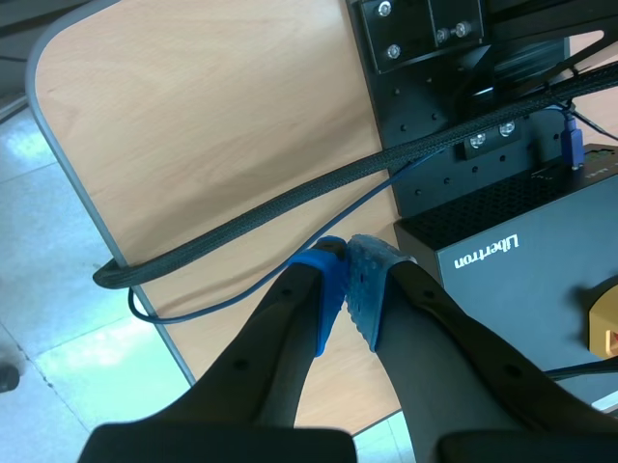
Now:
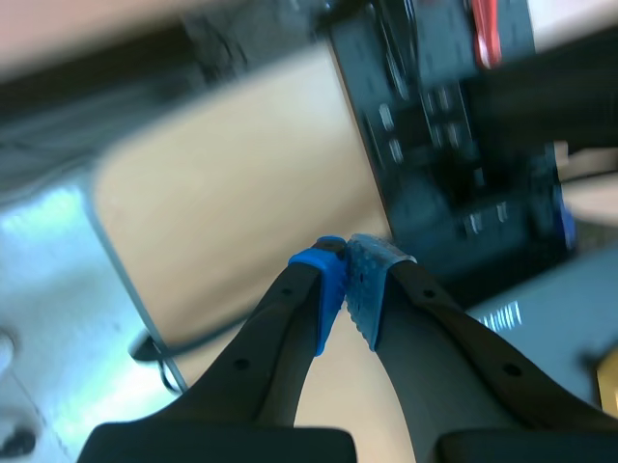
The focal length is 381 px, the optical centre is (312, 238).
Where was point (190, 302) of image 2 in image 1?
[157, 222]
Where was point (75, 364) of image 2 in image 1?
[55, 302]
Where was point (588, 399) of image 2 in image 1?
[577, 335]
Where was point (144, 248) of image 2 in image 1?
[101, 157]
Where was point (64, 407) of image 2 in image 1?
[46, 344]
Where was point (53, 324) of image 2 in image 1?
[29, 261]
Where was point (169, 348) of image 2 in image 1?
[134, 271]
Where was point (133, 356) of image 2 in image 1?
[99, 282]
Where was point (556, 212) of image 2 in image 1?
[566, 135]
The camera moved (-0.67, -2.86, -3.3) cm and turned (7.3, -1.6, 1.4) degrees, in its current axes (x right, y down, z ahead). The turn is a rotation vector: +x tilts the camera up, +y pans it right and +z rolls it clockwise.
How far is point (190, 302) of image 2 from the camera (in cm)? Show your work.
Match in image 1: (157, 222)
Lens distortion: small
With the camera's turn undone = (157, 222) rotated by (-7.3, 1.6, -1.4) degrees = (169, 274)
Parallax in y = 274 - 302 = -28 px
Pixels from centre = 274 - 238 = 36 px
Depth = (focal length * move down - pixels from centre * move ahead) / parallax = (381 * (-2.86) - 36 * (-3.3)) / (-28) = (-1089.66 - (-118.8)) / (-28) = -970.86 / (-28) = 34.7 cm
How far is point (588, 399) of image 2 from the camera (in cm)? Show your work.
Match in image 1: (577, 335)
Lens distortion: small
With the camera's turn undone = (577, 335) rotated by (-7.3, 1.6, -1.4) degrees = (608, 384)
Parallax in x = 608 - 588 = 20 px
Pixels from centre = 608 - 312 = 296 px
Depth = (focal length * move right - pixels from centre * move ahead) / parallax = (381 * (-0.67) - 296 * (-3.3)) / 20 = (-255.27 - (-976.8)) / 20 = 721.53 / 20 = 36.1 cm
